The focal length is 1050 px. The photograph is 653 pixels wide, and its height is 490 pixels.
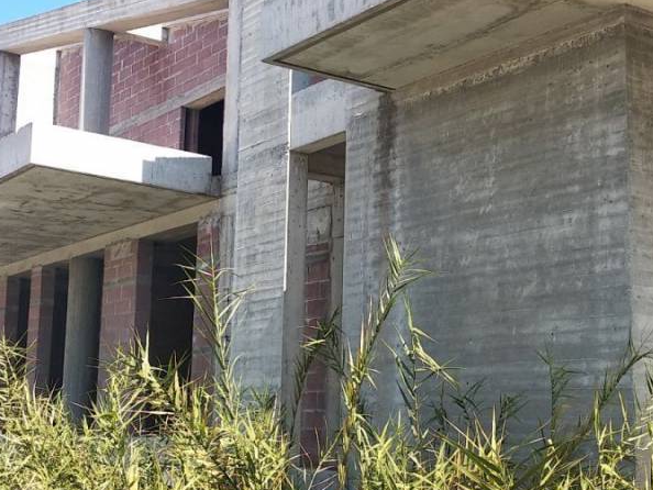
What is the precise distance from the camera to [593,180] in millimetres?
5848

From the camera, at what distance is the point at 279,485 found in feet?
13.4

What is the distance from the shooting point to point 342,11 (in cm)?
604

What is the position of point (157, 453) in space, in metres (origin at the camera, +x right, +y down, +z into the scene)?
(-0.75, 0.93, 4.73)

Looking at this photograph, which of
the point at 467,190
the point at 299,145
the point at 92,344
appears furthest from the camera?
the point at 92,344

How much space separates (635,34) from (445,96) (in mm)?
1520

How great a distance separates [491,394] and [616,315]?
42.4 inches

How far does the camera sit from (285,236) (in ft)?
29.0

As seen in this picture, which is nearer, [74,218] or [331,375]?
[331,375]

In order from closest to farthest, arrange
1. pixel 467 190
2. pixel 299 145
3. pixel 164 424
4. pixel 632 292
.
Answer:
pixel 164 424, pixel 632 292, pixel 467 190, pixel 299 145

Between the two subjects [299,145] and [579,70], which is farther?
[299,145]

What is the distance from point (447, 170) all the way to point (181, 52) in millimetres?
7047

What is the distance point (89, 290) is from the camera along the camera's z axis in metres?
13.7

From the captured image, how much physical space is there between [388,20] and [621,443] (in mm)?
3279

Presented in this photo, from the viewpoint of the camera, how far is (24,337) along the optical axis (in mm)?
15863

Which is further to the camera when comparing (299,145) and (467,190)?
(299,145)

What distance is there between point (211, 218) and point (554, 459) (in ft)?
22.7

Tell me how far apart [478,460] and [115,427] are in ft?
7.57

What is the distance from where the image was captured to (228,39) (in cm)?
1075

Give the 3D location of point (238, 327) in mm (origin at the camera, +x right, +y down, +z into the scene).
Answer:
(-768, 721, 9142)

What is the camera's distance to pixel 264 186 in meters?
9.29

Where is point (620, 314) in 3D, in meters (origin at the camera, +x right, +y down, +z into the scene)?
(1.57, 0.37, 5.54)

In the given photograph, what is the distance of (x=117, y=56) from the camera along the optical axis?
1474cm
